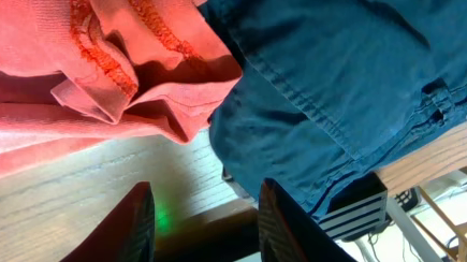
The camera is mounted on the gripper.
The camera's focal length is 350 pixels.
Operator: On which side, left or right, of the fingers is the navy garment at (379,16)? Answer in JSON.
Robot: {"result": "right"}
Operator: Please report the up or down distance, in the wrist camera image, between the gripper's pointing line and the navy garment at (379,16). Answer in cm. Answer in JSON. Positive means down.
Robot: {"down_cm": -3.4}
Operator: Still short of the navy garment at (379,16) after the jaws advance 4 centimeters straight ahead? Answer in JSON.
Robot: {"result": true}
